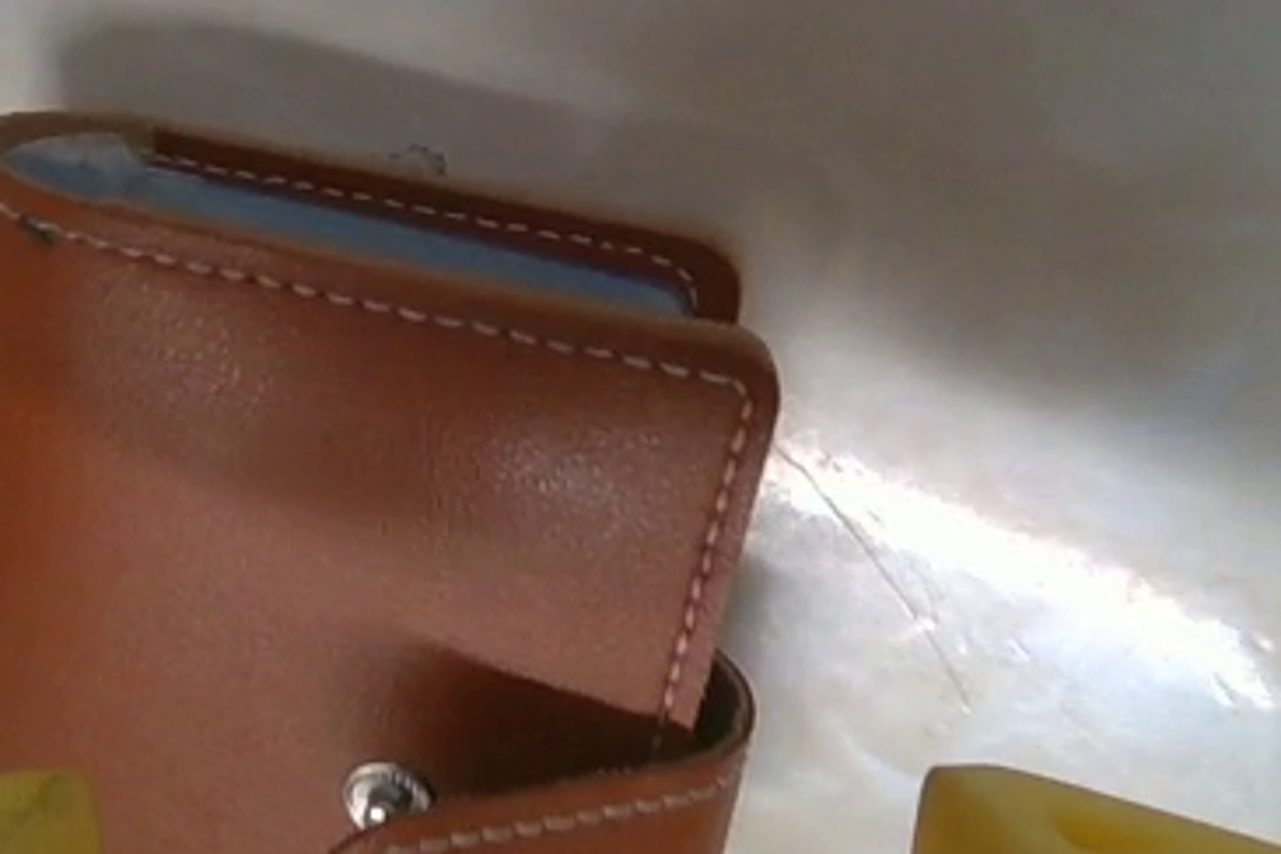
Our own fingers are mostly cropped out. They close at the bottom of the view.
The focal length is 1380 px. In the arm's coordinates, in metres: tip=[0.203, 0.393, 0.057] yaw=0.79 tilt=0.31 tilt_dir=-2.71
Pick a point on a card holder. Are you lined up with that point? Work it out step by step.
Card holder: pixel (369, 463)
Going straight down, the gripper lands at: (596, 622)
Error right in the image ≈ -0.019 m
Error up in the image ≈ 0.014 m
Image right, in the arm's axes = (cos(yaw), sin(yaw)) = (cos(0.79), sin(0.79)) = (0.704, 0.710)
Image up, in the arm's axes = (-sin(yaw), cos(yaw)) = (-0.710, 0.704)
Move = error right × image right + error up × image up = -0.019 × (0.704, 0.710) + 0.014 × (-0.710, 0.704) = (-0.023, -0.004) m
Target = tip + move = (0.203, 0.393) + (-0.023, -0.004) = (0.180, 0.389) m
Length of the move = √((-0.023)² + (-0.004)²) = 0.023 m
Lined up (within 0.02 m)? 0.023 ≥ 0.02, so no
